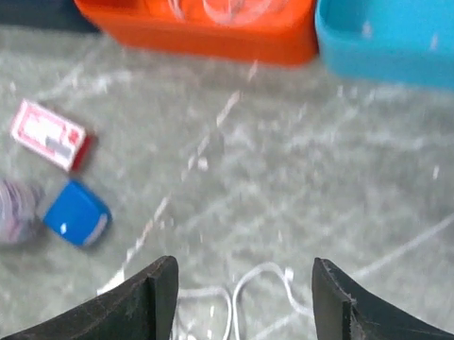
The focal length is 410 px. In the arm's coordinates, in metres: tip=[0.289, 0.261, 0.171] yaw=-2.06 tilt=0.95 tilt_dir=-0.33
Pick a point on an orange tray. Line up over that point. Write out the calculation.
Orange tray: at (245, 40)
Going straight down, the gripper lands at: (302, 253)
Gap right in the picture ≈ -0.032 m
Gap up in the picture ≈ 0.150 m
Picture right, in the arm's axes = (cos(yaw), sin(yaw)) = (cos(-2.06), sin(-2.06)) = (-0.470, -0.883)
Picture up, in the arm's axes = (-sin(yaw), cos(yaw)) = (0.883, -0.470)
Move = gap right × picture right + gap up × picture up = -0.032 × (-0.470, -0.883) + 0.150 × (0.883, -0.470) = (0.147, -0.042) m
New position = tip + move = (0.289, 0.261) + (0.147, -0.042) = (0.436, 0.219) m
Length of the move = √(0.147² + (-0.042)²) = 0.153 m
Lined up before the move (within 0.02 m)? 0.153 ≥ 0.02, so no
